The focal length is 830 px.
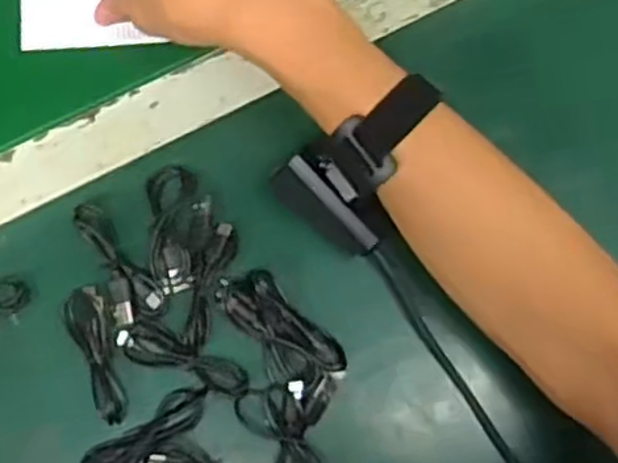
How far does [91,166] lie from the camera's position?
48.1cm

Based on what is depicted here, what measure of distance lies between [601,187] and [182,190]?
1.504 feet

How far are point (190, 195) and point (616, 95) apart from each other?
428 millimetres

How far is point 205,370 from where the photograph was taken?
46.5cm

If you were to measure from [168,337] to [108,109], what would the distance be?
0.140m

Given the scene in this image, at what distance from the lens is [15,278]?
46.8 cm

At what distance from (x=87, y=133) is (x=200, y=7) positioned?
4.63 inches

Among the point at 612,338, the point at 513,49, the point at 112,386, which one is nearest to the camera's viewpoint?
the point at 612,338

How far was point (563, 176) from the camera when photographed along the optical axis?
815 mm

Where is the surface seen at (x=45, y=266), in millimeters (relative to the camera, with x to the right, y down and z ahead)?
(-152, 20, 474)

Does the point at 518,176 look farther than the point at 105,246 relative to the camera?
No

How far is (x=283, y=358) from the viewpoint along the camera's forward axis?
0.468 metres

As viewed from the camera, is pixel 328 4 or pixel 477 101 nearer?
pixel 328 4

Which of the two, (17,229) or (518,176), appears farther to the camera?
(17,229)

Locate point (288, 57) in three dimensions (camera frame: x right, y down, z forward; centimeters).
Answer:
(-1.0, -8.6, 41.2)

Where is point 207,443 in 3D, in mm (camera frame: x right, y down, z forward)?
(-58, 120, 468)

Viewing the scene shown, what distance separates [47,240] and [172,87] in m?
0.117

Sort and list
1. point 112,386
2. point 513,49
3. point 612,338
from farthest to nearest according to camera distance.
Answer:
point 513,49 > point 112,386 > point 612,338

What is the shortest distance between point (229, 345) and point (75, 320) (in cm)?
8.7

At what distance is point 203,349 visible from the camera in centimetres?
46.9

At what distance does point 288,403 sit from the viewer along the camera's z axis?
1.520 feet

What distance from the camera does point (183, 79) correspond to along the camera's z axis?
495 millimetres

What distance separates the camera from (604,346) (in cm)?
40.9
